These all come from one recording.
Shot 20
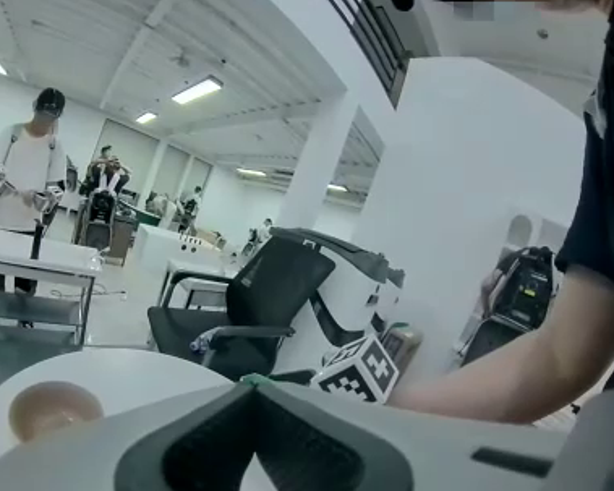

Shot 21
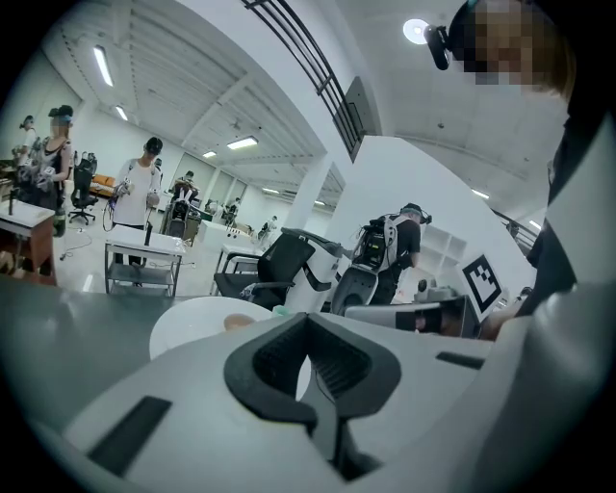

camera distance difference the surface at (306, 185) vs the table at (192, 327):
1.82 m
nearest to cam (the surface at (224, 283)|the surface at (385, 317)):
the surface at (385, 317)
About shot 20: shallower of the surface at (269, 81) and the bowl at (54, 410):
the bowl at (54, 410)
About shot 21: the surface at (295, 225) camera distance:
2.10 m
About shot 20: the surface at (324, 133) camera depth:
2.05 m
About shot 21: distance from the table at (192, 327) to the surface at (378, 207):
2.81 m
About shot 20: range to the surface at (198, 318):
1.09 m
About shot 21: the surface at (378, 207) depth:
2.42 m
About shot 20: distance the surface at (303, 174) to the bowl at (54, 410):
2.07 m
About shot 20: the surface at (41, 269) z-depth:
0.75 m
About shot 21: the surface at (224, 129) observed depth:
2.58 m
